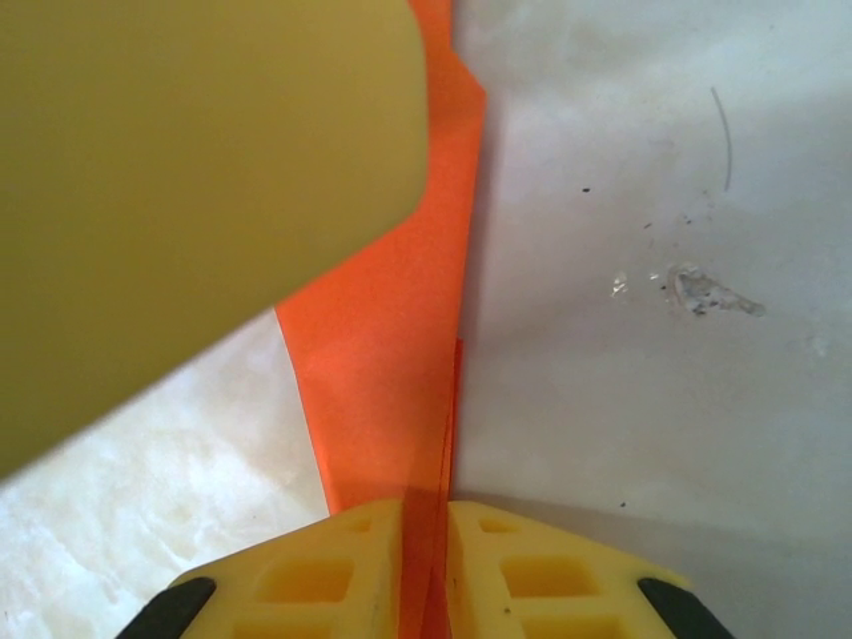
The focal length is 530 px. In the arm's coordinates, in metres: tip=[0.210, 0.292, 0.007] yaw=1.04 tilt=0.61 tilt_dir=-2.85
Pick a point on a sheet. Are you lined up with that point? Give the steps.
Sheet: at (386, 360)
Spot straight below the gripper: (432, 520)
Error right in the picture: about -0.009 m
Error up in the picture: about 0.029 m
Picture right, in the arm's axes = (cos(yaw), sin(yaw)) = (cos(1.04), sin(1.04)) = (0.506, 0.862)
Picture up, in the arm's axes = (-sin(yaw), cos(yaw)) = (-0.862, 0.506)
Move = error right * picture right + error up * picture up = -0.009 * (0.506, 0.862) + 0.029 * (-0.862, 0.506) = (-0.030, 0.007) m
New position = tip + move = (0.210, 0.292) + (-0.030, 0.007) = (0.180, 0.299) m
Distance to move = sqrt((-0.030)^2 + 0.007^2) = 0.031 m
Lined up (within 0.02 m)? 0.031 >= 0.02, so no
